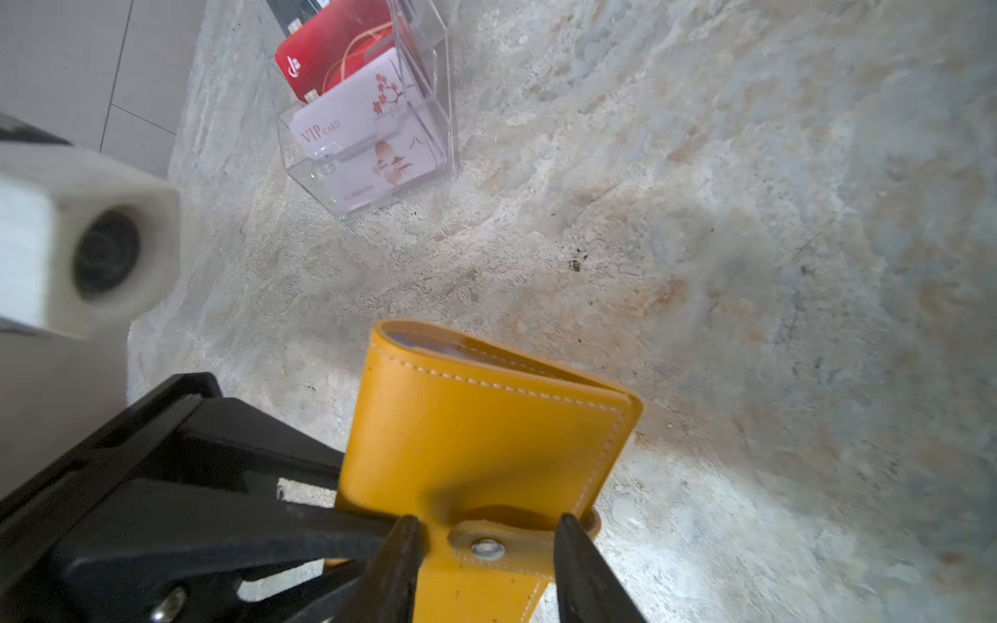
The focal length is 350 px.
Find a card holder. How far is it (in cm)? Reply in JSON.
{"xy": [474, 431], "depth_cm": 9.1}
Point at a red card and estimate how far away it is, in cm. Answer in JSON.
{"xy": [334, 53], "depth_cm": 20.6}
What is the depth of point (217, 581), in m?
0.100
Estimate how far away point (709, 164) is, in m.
0.154
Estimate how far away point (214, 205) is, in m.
0.365
